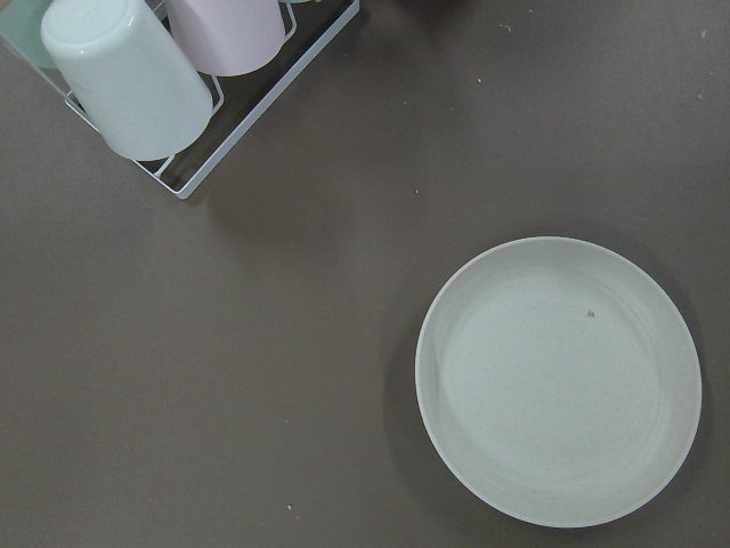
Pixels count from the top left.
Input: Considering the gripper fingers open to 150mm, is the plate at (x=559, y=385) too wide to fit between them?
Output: yes
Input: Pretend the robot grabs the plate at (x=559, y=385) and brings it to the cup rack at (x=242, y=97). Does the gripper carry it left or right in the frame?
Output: left
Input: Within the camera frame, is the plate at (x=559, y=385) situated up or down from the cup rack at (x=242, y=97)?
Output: down
